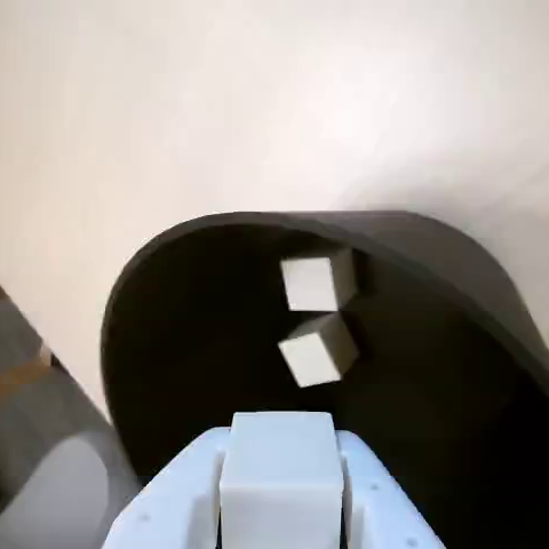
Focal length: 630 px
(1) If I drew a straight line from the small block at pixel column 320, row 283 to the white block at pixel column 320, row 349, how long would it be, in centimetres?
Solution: 2.4 cm.
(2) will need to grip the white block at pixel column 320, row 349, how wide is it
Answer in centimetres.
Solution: 2.5 cm.
